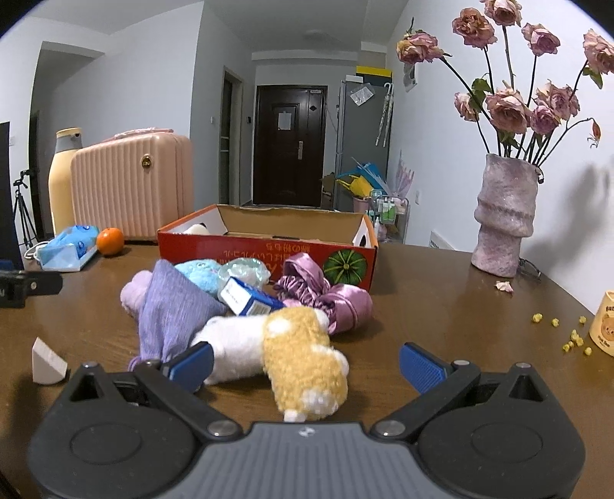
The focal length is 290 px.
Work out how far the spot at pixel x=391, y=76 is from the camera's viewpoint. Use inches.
Approx. 97.1 inches.
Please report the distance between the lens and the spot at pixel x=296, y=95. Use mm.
Approx. 4037 millimetres.
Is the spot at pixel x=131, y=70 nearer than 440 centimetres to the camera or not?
Yes.
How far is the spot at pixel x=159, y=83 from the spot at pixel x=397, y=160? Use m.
Approx. 2.508 metres.
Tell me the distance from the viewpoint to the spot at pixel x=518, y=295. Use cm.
Approx. 41.8 centimetres.
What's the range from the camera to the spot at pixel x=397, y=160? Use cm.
Approx. 234.3 centimetres.
